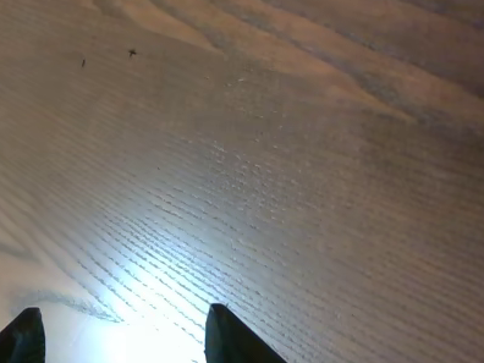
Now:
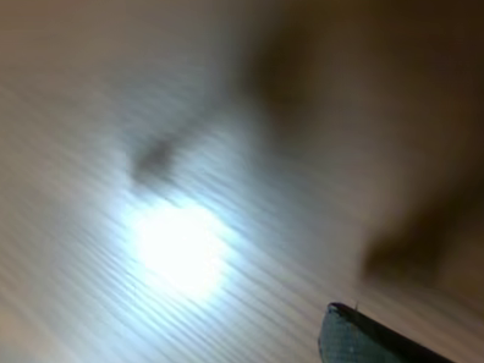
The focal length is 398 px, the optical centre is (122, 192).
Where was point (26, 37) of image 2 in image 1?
out of view
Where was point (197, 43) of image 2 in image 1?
[34, 43]
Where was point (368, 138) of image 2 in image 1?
[83, 64]
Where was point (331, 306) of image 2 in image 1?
on the gripper
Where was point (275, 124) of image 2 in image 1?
[58, 65]
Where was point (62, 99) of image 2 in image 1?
out of view
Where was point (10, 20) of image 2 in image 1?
out of view
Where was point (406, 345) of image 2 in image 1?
on the gripper
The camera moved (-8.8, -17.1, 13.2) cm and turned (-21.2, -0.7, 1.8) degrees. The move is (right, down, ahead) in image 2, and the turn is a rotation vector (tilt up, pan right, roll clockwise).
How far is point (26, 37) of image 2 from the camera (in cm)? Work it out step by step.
Same point in image 1: out of view, so can't triangulate
Depth by eye: about 13.1 cm
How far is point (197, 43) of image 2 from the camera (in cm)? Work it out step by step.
Same point in image 1: (34, 43)
Lens distortion: small
With the camera's turn undone = (34, 43) rotated by (21.2, 0.7, -1.8) degrees = (9, -158)
Shift in y = -158 - 43 = -201 px
Pixels from centre = -158 - 192 = -350 px
Depth = (focal length * move down - pixels from centre * move ahead) / shift = (398 * (-17.1) - (-350) * 13.2) / (-201) = (-6805.8 - (-4620)) / (-201) = -2185.8 / (-201) = 10.9 cm
